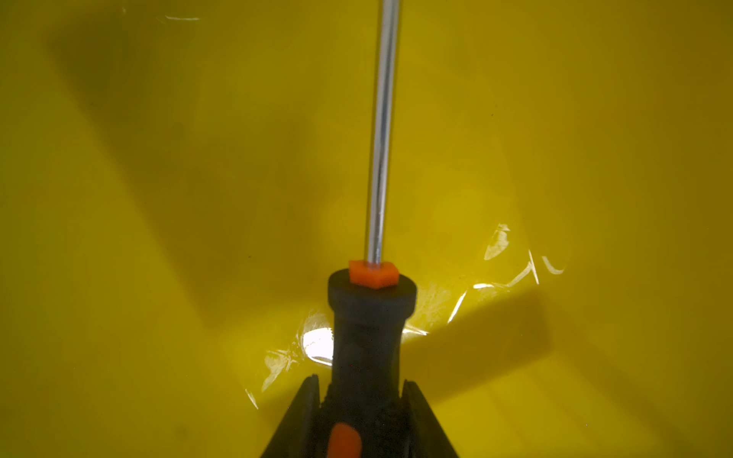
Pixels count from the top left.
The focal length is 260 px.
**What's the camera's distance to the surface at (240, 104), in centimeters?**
about 10.1 centimeters

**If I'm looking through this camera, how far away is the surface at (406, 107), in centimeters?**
about 10.2 centimeters

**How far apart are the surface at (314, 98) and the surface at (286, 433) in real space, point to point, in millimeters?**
about 104 millimeters

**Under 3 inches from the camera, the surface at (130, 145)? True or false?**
false

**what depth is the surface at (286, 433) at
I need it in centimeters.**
about 6.4 centimeters

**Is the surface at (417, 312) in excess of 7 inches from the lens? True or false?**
false

